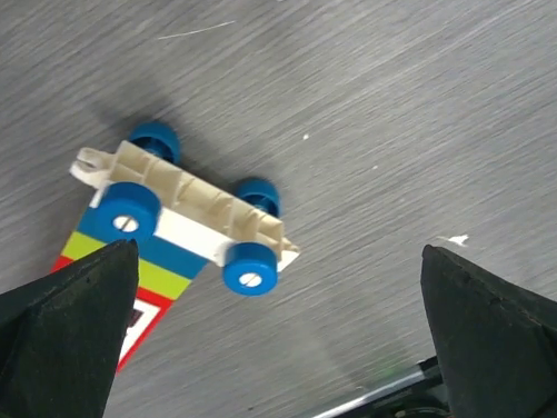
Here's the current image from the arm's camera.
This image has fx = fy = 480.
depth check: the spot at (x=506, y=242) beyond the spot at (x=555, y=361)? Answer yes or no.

yes

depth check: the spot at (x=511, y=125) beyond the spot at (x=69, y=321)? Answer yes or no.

yes

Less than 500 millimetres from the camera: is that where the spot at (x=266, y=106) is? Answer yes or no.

yes

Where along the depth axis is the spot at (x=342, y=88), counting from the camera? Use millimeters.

roughly 246 millimetres

